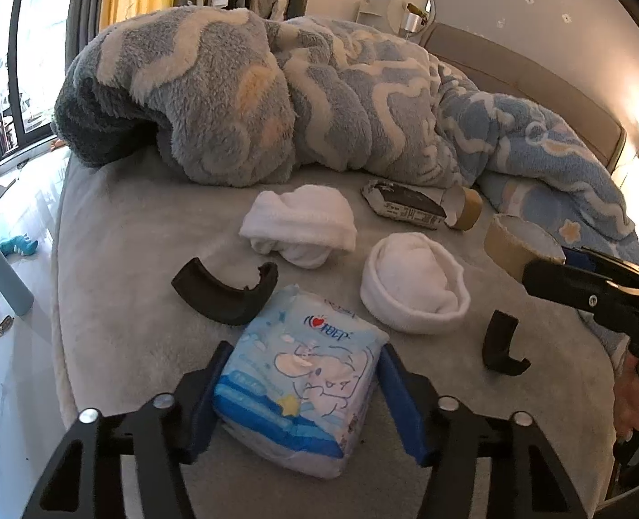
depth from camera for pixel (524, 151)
0.279 m

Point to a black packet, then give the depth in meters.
(407, 203), 0.235 m

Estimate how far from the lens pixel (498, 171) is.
0.345 m

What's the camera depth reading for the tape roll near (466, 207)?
0.236 m

